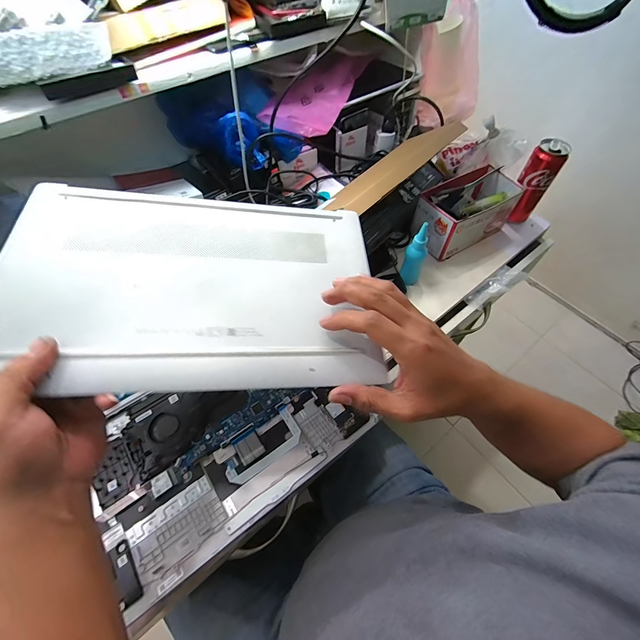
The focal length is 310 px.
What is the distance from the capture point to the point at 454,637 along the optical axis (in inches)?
8.05

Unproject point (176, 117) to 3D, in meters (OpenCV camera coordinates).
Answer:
(-0.257, -0.365, 0.557)

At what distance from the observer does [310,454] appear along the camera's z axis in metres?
0.393

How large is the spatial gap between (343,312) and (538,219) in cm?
60.0

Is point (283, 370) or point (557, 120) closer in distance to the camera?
point (283, 370)

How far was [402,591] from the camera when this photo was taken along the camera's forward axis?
0.255 meters

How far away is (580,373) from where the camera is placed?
124.9 centimetres

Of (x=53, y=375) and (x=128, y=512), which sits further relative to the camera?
(x=128, y=512)

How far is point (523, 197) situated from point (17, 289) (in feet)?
2.503

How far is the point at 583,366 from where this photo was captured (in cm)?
126.8

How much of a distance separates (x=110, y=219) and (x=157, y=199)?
0.055 meters

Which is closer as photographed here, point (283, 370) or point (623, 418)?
point (283, 370)

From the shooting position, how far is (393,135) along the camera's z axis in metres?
0.683

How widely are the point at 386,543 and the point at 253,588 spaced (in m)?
0.295

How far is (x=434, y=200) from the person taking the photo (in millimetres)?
532

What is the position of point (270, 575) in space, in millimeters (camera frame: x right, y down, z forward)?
(-80, 414, 496)

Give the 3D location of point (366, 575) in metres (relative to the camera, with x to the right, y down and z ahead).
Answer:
(0.046, 0.249, 0.296)

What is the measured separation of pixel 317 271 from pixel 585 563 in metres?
0.308

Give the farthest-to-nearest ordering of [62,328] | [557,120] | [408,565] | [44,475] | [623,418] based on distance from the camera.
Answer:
[623,418] → [557,120] → [408,565] → [62,328] → [44,475]

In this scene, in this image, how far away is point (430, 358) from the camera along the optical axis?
0.256 m

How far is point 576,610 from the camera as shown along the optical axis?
185 mm

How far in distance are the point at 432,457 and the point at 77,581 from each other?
3.379ft

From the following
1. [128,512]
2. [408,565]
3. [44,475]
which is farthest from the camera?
[128,512]
